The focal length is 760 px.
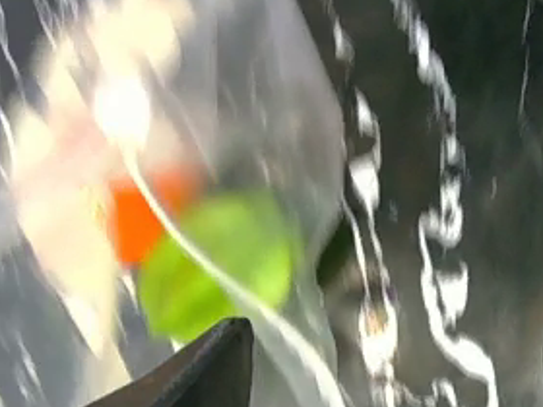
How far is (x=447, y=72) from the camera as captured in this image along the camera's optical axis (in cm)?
29.8

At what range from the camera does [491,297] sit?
0.968 feet

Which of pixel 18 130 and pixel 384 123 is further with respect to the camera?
pixel 18 130

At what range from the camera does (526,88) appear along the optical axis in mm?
276

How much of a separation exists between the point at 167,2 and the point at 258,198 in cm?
11.4

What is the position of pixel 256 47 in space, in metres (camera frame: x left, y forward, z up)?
(0.006, 0.365, 0.073)

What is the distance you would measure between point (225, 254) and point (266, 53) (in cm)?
9.5

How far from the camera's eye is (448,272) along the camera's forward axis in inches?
12.09

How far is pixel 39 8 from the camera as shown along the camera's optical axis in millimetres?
475

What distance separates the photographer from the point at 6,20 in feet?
1.639

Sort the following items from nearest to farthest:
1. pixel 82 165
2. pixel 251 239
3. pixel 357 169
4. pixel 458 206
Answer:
1. pixel 458 206
2. pixel 357 169
3. pixel 251 239
4. pixel 82 165

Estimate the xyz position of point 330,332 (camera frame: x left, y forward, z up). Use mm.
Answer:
(-28, 353, -60)

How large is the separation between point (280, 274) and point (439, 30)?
127mm

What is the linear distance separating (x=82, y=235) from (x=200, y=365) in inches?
14.46

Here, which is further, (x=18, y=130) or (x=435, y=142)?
(x=18, y=130)

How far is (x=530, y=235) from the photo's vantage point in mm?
281

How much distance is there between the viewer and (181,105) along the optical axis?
40.2 cm

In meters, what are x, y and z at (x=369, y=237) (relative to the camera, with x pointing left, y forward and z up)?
(-0.043, 0.333, -0.015)

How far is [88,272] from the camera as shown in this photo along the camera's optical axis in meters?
0.472

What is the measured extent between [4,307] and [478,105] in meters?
0.374

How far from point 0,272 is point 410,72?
13.48 inches

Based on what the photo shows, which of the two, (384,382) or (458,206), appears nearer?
(458,206)

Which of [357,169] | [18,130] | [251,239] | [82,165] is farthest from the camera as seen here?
[18,130]
